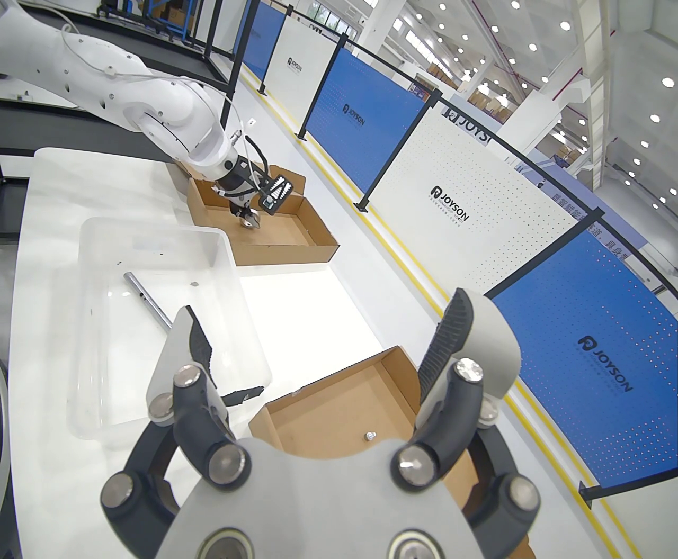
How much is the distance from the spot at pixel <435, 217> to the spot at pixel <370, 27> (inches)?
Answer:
117.5 inches
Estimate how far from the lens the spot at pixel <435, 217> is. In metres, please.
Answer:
1.990 metres
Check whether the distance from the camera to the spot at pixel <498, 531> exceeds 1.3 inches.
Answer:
yes
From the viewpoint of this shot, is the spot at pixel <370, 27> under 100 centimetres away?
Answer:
no
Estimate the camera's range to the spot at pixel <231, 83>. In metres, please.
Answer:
0.832 metres
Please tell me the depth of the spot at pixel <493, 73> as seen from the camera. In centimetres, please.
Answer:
371.5 centimetres
